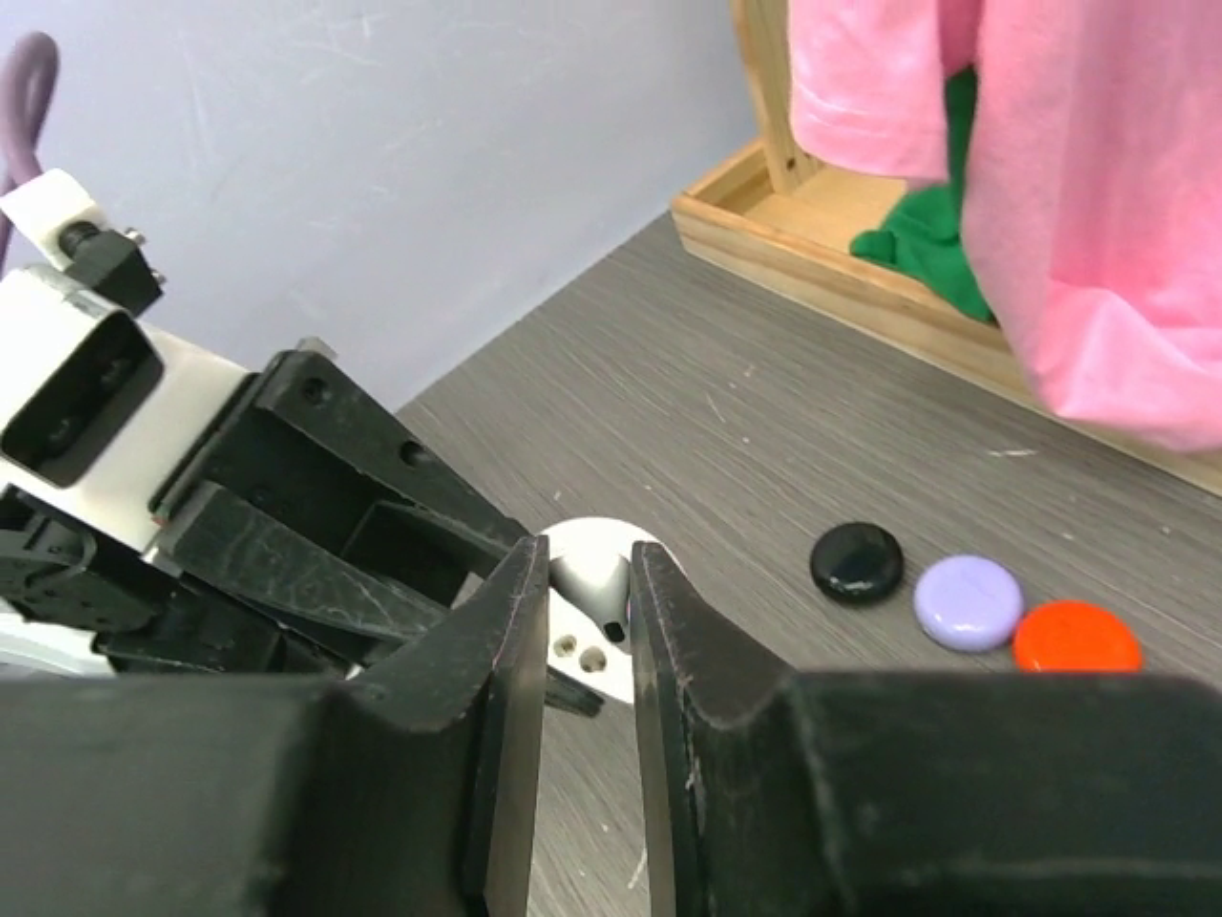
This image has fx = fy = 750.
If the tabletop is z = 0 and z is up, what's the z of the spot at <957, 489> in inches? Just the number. 0.0
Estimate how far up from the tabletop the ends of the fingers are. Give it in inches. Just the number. 10.1
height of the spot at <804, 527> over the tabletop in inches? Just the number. 0.0
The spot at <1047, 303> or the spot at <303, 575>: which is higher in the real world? spot at <303, 575>
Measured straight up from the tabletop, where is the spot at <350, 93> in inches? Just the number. 8.7
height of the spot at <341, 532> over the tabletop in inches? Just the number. 9.1
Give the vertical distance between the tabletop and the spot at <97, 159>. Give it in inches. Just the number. 10.8
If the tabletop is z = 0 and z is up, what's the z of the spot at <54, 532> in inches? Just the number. 9.0
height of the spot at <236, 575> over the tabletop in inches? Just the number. 10.0
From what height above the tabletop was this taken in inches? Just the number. 14.6
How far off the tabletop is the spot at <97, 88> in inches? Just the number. 12.1
